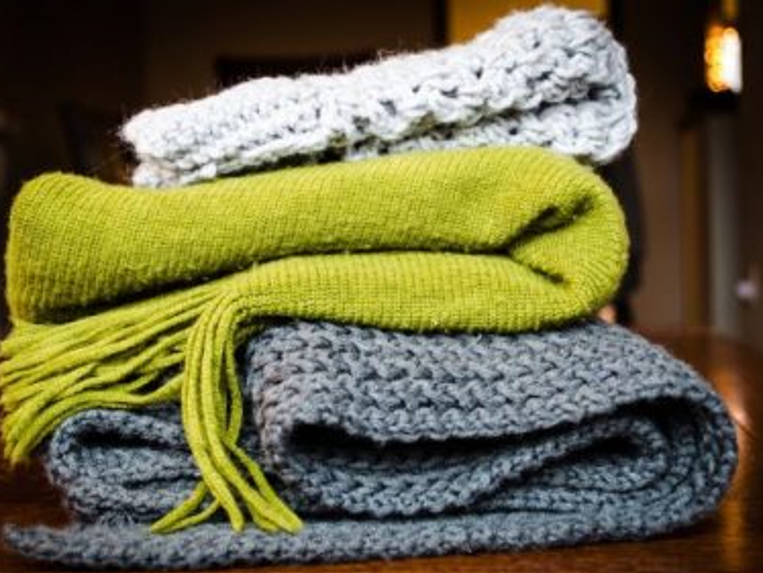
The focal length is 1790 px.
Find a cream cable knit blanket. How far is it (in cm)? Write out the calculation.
Pixel: (409, 105)
Opposite edges: (123, 137), (629, 76)
Apparent span = √((629 − 123)² + (137 − 76)²) = 510 px
Actual span ≈ 26.4 cm
Distance = focal length × actual span / apparent span = 1790 × 26.4 / 510 = 92.7 cm
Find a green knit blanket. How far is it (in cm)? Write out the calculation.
Pixel: (280, 259)
Opposite edges: (5, 345), (617, 211)
Apparent span = √((617 − 5)² + (345 − 211)²) = 626 px
Actual span ≈ 30.9 cm
Distance = focal length × actual span / apparent span = 1790 × 30.9 / 626 = 88.4 cm
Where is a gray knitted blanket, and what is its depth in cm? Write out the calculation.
Pixel: (409, 451)
Opposite edges: (5, 537), (727, 421)
Apparent span = √((727 − 5)² + (537 − 421)²) = 731 px
Actual span ≈ 34.4 cm
Distance = focal length × actual span / apparent span = 1790 × 34.4 / 731 = 84.2 cm
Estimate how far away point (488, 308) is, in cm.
86.4
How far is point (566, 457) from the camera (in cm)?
86.6
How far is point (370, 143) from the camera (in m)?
0.94
